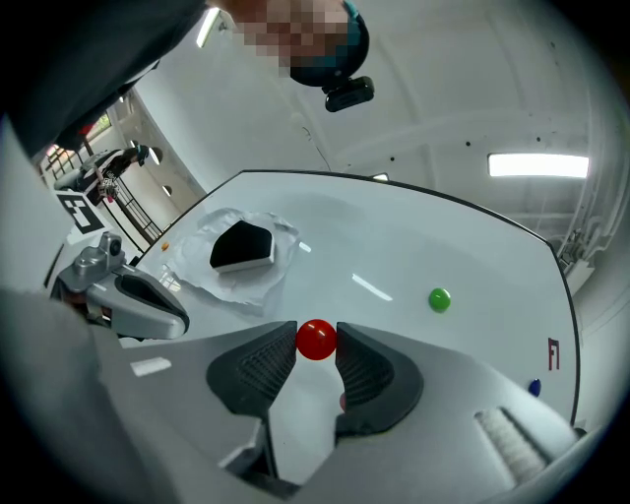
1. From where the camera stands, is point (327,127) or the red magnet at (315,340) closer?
The red magnet at (315,340) is closer to the camera.
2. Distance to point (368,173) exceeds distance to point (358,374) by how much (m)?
The gap is 2.184 metres.
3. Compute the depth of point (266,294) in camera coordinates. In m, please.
Roughly 0.185 metres from the viewpoint.
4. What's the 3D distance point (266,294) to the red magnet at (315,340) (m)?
About 0.108 metres.
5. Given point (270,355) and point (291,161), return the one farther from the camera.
Point (291,161) is farther.
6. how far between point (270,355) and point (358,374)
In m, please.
That's roughly 0.052 metres.
